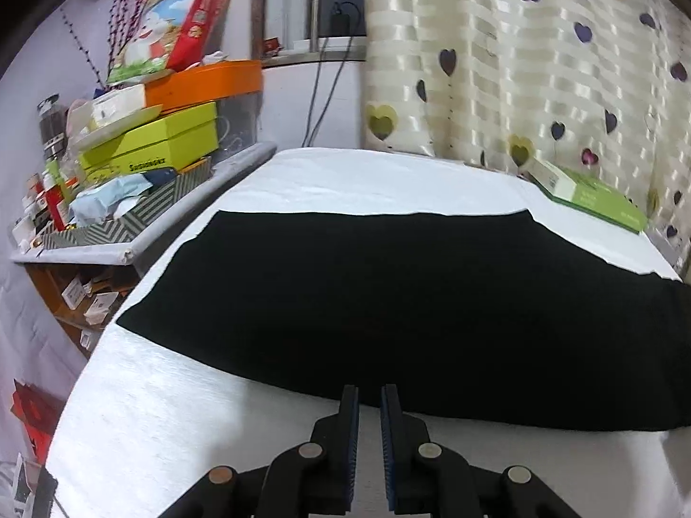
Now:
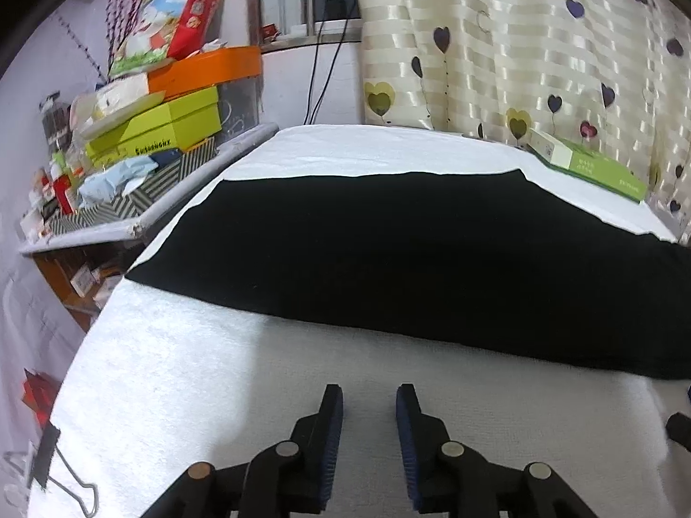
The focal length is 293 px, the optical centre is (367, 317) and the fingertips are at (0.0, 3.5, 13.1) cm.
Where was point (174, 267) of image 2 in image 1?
[167, 314]
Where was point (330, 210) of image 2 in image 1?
[335, 257]
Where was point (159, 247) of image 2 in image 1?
[152, 287]
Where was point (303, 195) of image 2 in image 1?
[305, 237]
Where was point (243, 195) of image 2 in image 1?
[241, 231]
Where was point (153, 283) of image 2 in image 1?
[145, 333]
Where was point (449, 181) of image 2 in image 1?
[458, 223]
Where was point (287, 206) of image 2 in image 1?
[289, 249]
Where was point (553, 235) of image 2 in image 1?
[562, 286]
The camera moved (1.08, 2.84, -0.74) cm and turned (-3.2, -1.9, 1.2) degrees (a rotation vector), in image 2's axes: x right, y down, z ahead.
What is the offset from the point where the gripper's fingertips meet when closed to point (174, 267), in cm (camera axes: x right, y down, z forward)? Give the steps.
In image 1: (167, 314)
Lens distortion: too large to triangulate
Estimated depth ≈ 17.8 cm
Right of the camera ≈ -14.1 cm
Down from the camera ≈ -3.7 cm
From the fingertips = (right, down, depth) - fingertips = (-14.1, -3.7, 17.8) - (0.0, 3.5, 13.1) = (-14.1, -7.2, 4.7) cm
Between the fingers? no
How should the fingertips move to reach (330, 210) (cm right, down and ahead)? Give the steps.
In image 1: (335, 257)
Lens distortion: too large to triangulate
Estimated depth ≈ 21.8 cm
Right of the camera ≈ -2.9 cm
Down from the camera ≈ -8.4 cm
From the fingertips = (right, down, depth) - fingertips = (-2.9, -8.4, 21.8) - (0.0, 3.5, 13.1) = (-2.9, -11.9, 8.7) cm
Between the fingers? no
